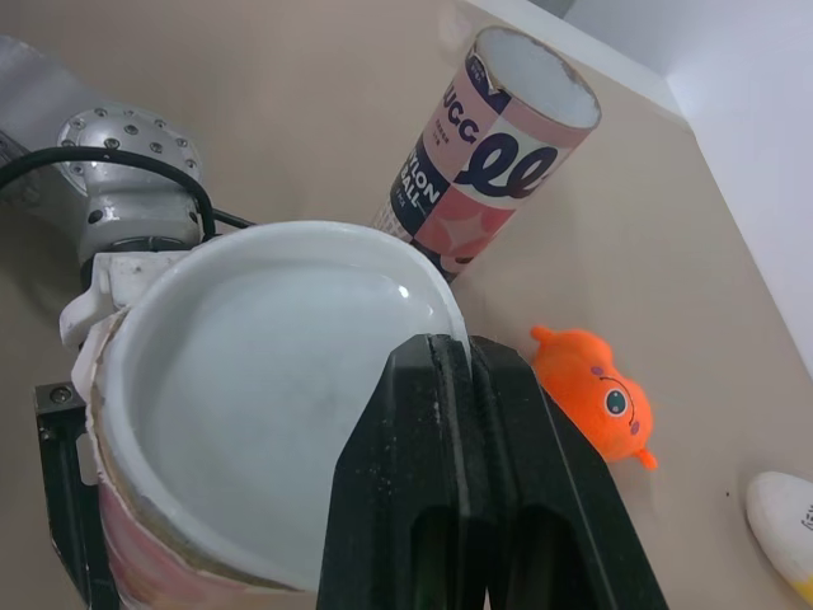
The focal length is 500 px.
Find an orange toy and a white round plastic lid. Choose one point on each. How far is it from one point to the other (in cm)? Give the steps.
Orange toy: pixel (605, 403), depth ≈ 28.9 cm
White round plastic lid: pixel (244, 365), depth ≈ 10.0 cm
Difference in the image plane ≈ 15.4 cm
Depth difference = 28.9 - 10.0 = 18.9 cm
Straight-line distance = √(difference in the image plane² + depth difference²) = √(15.4² + 18.9²) = 24.4 cm
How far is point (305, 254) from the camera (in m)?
0.108
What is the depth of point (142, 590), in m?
0.114
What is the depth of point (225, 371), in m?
0.098
